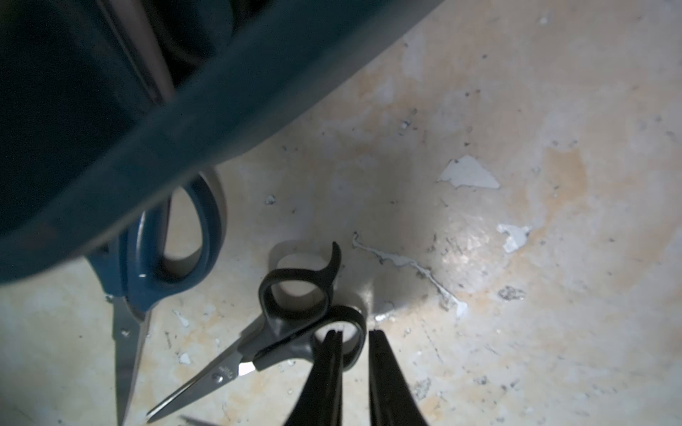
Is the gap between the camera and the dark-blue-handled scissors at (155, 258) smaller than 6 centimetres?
No
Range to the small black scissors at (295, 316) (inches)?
About 4.0 inches
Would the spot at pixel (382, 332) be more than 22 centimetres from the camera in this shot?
No
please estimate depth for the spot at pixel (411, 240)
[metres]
About 0.095 metres
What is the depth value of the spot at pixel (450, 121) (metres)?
About 0.082 metres
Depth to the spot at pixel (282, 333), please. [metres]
About 0.104 metres
